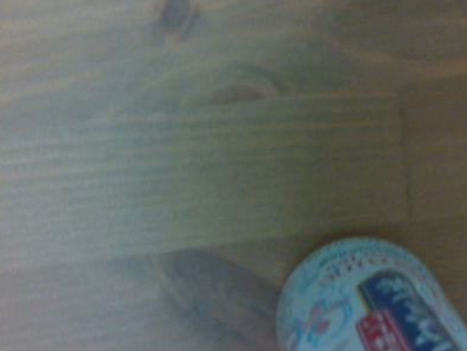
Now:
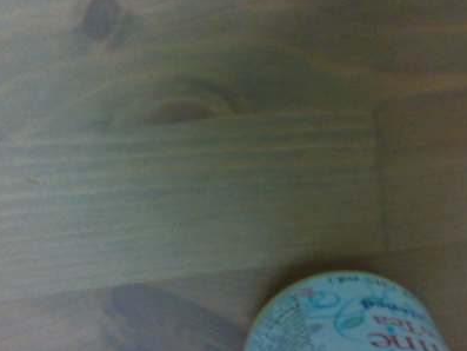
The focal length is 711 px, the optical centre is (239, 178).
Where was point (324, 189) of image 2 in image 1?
[357, 163]
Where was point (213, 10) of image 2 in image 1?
[265, 9]
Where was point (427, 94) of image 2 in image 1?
[444, 82]
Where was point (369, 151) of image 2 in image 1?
[396, 131]
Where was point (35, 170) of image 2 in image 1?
[113, 143]
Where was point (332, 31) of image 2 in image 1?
[363, 28]
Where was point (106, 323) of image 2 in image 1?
[167, 283]
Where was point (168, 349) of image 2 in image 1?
[221, 308]
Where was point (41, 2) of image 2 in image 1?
[126, 2]
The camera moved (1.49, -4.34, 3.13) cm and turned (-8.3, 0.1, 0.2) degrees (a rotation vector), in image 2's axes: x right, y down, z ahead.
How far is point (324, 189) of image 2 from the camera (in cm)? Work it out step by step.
Match in image 1: (357, 163)
Lens distortion: small
With the camera's turn undone = (357, 163) rotated by (8.3, -0.1, -0.2) degrees = (357, 59)
Shift in y = 59 - 189 = -130 px
Pixels from centre = 59 - 178 = -119 px
Depth = (focal length * move down - pixels from centre * move ahead) / shift = (711 * (-4.34) - (-119) * 3.13) / (-130) = (-3085.74 - (-372.47)) / (-130) = -2713.27 / (-130) = 20.9 cm
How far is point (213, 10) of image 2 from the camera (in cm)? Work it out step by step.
Match in image 1: (265, 9)
Lens distortion: small
With the camera's turn undone = (265, 9) rotated by (8.3, -0.1, -0.2) degrees = (264, -105)
Shift in y = -105 - 10 = -115 px
Pixels from centre = -105 - 178 = -283 px
Depth = (focal length * move down - pixels from centre * move ahead) / shift = (711 * (-4.34) - (-283) * 3.13) / (-115) = (-3085.74 - (-885.79)) / (-115) = -2199.95 / (-115) = 19.1 cm
